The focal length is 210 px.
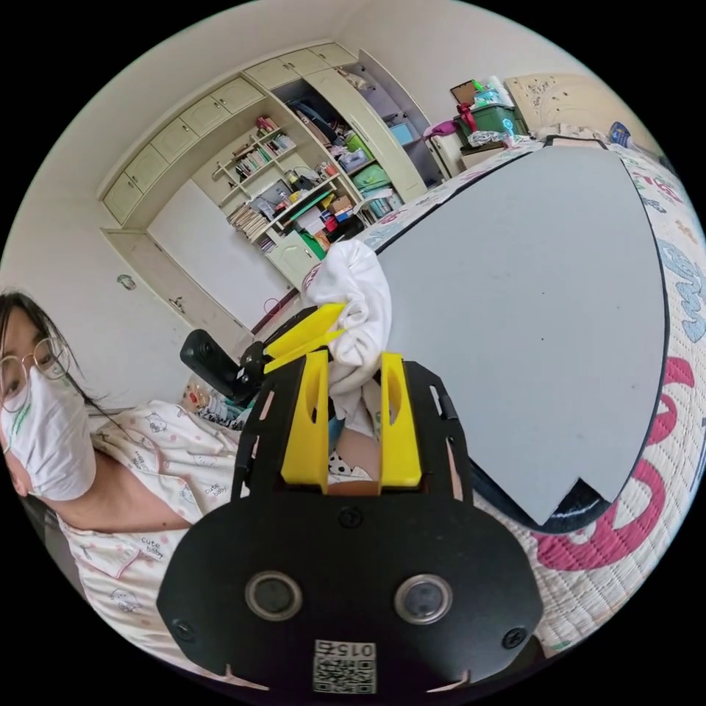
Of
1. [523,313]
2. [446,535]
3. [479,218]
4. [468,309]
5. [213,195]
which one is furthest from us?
[213,195]

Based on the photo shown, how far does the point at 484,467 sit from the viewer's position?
0.371ft

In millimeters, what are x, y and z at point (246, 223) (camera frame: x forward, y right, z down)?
(2422, -1558, -1941)

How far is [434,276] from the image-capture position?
0.936ft

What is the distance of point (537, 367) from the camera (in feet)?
0.413

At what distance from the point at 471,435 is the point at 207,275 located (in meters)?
4.274

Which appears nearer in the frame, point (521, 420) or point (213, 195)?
point (521, 420)

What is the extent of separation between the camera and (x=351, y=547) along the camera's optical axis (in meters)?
0.039

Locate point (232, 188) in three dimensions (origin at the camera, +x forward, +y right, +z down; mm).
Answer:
(2442, -2052, -2839)

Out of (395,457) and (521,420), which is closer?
(395,457)

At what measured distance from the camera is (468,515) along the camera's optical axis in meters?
0.044

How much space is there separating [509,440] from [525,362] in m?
0.066

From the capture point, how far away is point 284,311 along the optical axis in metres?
3.596

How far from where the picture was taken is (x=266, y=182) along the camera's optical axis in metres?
2.576

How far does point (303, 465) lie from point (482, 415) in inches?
5.28

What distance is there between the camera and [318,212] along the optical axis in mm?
2871

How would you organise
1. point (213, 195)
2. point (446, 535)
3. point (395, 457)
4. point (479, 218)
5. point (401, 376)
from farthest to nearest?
point (213, 195) → point (479, 218) → point (401, 376) → point (395, 457) → point (446, 535)

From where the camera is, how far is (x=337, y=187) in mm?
2597

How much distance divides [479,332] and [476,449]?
0.112 m

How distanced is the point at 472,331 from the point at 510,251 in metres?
0.154

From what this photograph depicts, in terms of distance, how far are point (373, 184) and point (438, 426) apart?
3684 mm

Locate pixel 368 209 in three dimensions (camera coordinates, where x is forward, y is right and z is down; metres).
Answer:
(2.631, 0.199, -2.200)

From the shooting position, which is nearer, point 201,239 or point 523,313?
point 523,313
